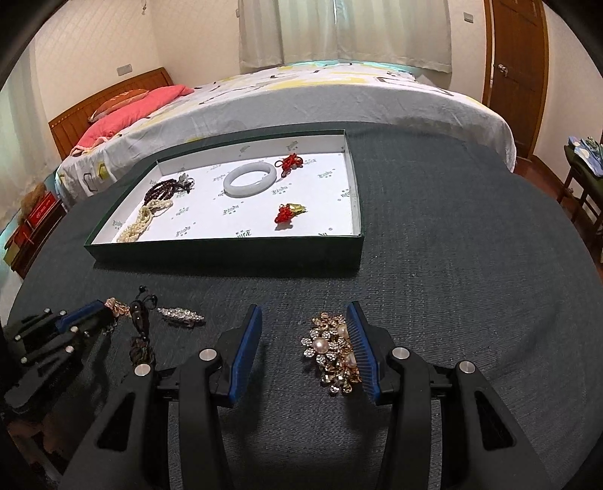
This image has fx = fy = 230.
what is distance of the bed seen at <301, 94> to the camera
Report lengths in cm. Use a full sentence.

The camera sees the bed seen at <301, 94> at a depth of 43.0 cm.

I want to know how far the spot at pixel <375, 71> is from the dark cloth seen at <452, 283>. Report lengths in cm. Use a full sentence.

A string stretched from the spot at pixel <375, 71> to the dark cloth seen at <452, 283> would measure 125.3 cm.

How far does the spot at pixel <370, 142> lie from the point of view of this shot (cm)? Use a full sentence.

The spot at pixel <370, 142> has a depth from the camera of 35.2 cm.

Please report the distance between the lens and the spot at pixel <242, 101>. Report lengths in cm. Use a full sentence.

The camera's distance to the spot at pixel <242, 101> comes out to 46.1 cm.

